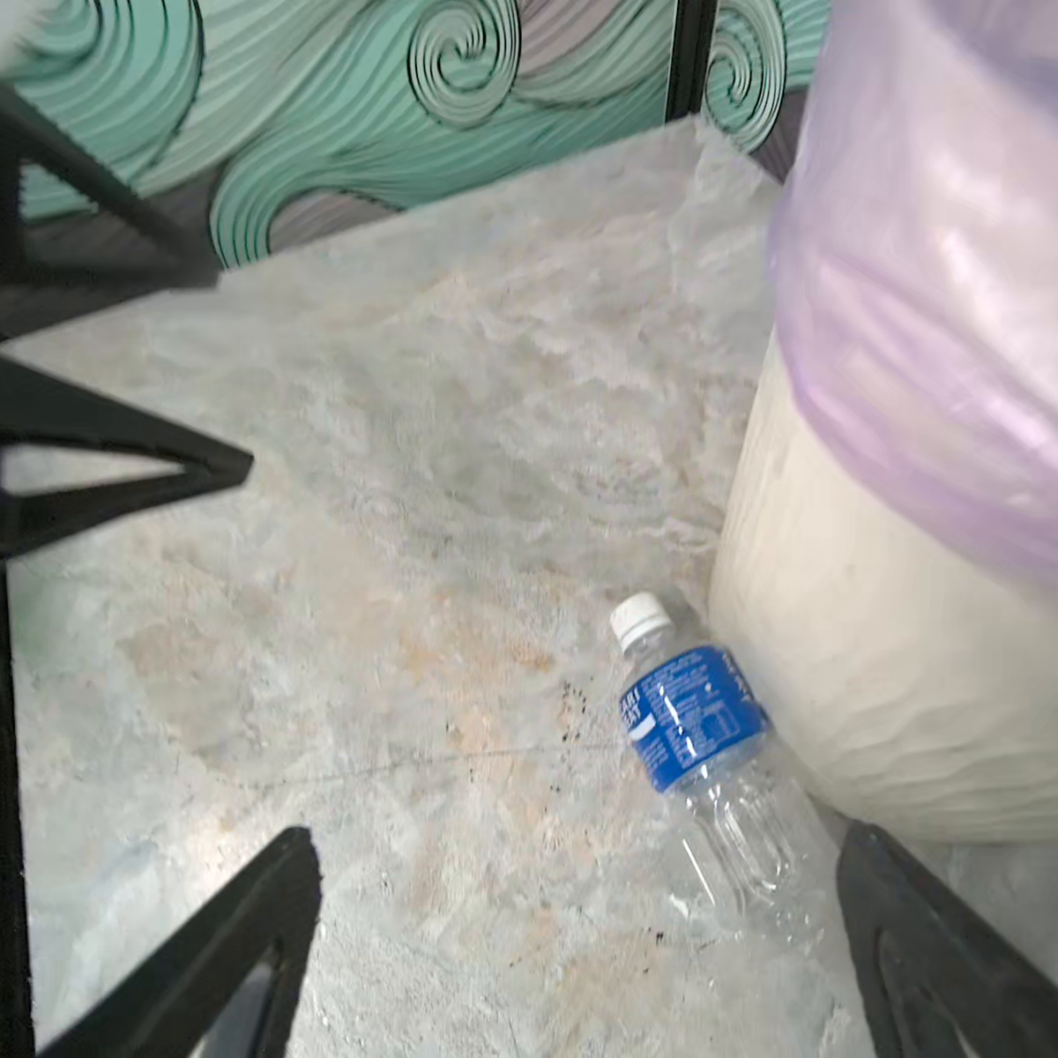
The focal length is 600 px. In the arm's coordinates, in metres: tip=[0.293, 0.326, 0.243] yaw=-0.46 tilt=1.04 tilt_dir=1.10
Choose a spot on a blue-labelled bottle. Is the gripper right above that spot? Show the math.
Blue-labelled bottle: pixel (753, 835)
Spot straight below the gripper: (555, 907)
Gap right in the image ~ 0.102 m
Gap up in the image ~ 0.030 m
Image right, in the arm's axes = (cos(yaw), sin(yaw)) = (cos(-0.46), sin(-0.46)) = (0.896, -0.444)
Image up, in the arm's axes = (-sin(yaw), cos(yaw)) = (0.444, 0.896)
Move = gap right * image right + gap up * image up = 0.102 * (0.896, -0.444) + 0.030 * (0.444, 0.896) = (0.105, -0.018) m
Goal = tip + move = (0.293, 0.326) + (0.105, -0.018) = (0.398, 0.308) m
Length of the move = sqrt(0.105**2 + (-0.018)**2) = 0.107 m
Lined up (within 0.02 m)? 0.107 >= 0.02, so no
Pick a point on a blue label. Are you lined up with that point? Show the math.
Blue label: pixel (688, 711)
Spot straight below the gripper: (555, 907)
Gap right in the image ~ 0.060 m
Gap up in the image ~ 0.072 m
Image right, in the arm's axes = (cos(yaw), sin(yaw)) = (cos(-0.46), sin(-0.46)) = (0.896, -0.444)
Image up, in the arm's axes = (-sin(yaw), cos(yaw)) = (0.444, 0.896)
Move = gap right * image right + gap up * image up = 0.060 * (0.896, -0.444) + 0.072 * (0.444, 0.896) = (0.086, 0.038) m
Goal = tip + move = (0.293, 0.326) + (0.086, 0.038) = (0.379, 0.364) m
Length of the move = sqrt(0.086**2 + 0.038**2) = 0.094 m
Lined up (within 0.02 m)? 0.094 >= 0.02, so no
